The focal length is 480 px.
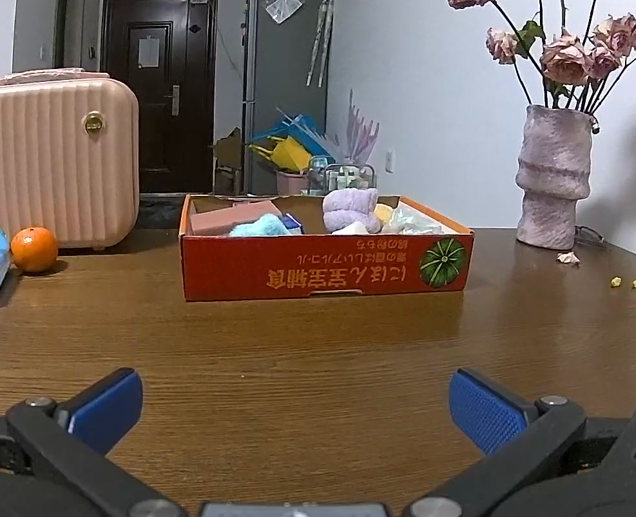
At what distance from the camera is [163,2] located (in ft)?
13.973

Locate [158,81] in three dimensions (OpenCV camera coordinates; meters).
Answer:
(-1.627, -1.817, 4.525)

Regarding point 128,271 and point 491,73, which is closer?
point 128,271

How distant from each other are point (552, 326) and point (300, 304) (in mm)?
275

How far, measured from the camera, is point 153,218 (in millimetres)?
1407

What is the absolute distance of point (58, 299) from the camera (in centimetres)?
46.8

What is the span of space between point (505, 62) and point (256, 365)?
0.698 meters

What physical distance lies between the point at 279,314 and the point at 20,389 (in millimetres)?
258

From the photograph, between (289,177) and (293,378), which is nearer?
(293,378)

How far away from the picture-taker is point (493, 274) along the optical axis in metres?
0.631

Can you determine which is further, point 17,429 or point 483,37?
point 483,37

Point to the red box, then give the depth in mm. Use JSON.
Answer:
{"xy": [323, 269], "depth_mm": 514}

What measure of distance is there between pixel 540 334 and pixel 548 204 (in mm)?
383

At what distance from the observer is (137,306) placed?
18.60 inches

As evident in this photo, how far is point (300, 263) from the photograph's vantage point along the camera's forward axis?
1.656 ft

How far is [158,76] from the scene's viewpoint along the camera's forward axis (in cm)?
450.5

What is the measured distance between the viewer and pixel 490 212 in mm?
1362

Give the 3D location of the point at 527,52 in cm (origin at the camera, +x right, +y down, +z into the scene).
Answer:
(32.8, -31.7, 65.0)
